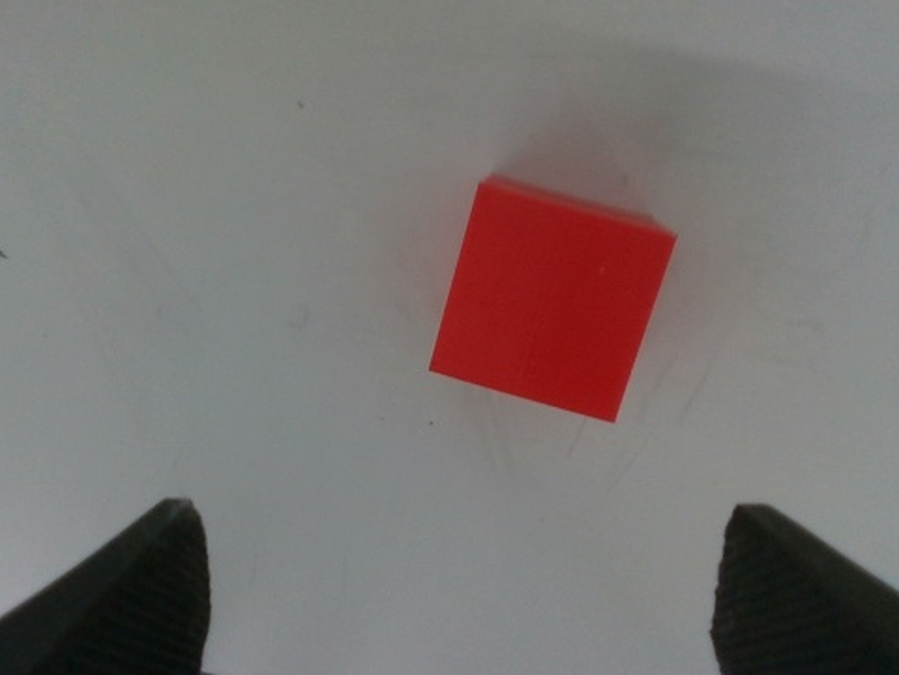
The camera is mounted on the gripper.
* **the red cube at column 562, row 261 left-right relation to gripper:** right
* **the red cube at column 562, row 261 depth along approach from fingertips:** 3.8 in
